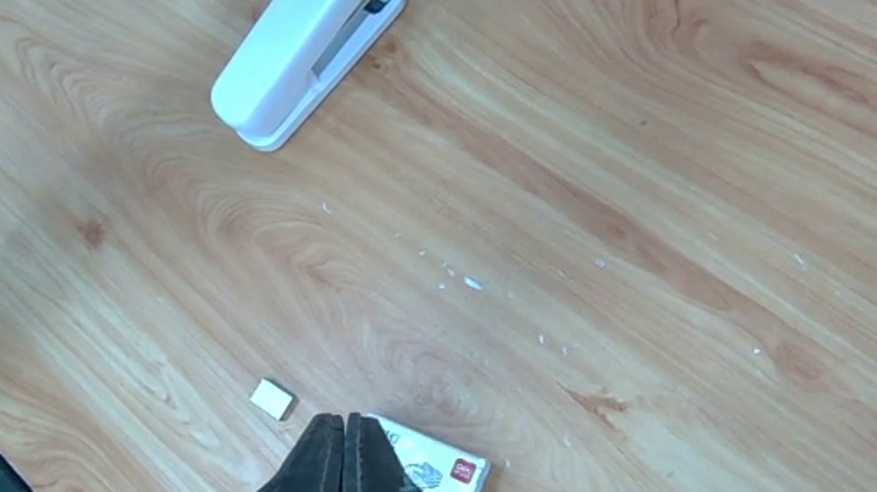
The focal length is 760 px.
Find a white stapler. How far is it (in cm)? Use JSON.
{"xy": [336, 4], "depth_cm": 32.5}
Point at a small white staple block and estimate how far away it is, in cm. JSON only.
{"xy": [275, 399], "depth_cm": 34.1}
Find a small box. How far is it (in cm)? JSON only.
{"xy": [445, 470], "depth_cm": 30.0}
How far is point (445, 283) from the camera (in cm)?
33.4
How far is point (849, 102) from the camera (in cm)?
30.1
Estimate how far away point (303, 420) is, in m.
0.341
